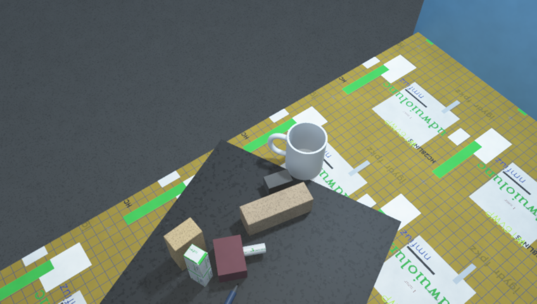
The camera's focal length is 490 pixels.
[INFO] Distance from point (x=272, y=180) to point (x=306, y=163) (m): 0.070
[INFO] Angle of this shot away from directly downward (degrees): 35
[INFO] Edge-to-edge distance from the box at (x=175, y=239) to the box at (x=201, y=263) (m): 0.012
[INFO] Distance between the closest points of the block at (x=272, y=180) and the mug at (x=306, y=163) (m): 0.008
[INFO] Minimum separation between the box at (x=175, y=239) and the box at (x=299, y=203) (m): 0.076
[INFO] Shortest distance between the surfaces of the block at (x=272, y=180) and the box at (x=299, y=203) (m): 0.018
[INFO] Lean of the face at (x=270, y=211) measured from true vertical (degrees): 89
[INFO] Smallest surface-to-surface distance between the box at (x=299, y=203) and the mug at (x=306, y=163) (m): 0.030
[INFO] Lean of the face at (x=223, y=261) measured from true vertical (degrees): 90
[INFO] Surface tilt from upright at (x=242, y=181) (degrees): 90
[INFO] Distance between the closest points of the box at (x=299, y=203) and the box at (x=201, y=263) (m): 0.092
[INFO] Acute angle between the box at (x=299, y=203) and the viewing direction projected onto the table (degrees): 65
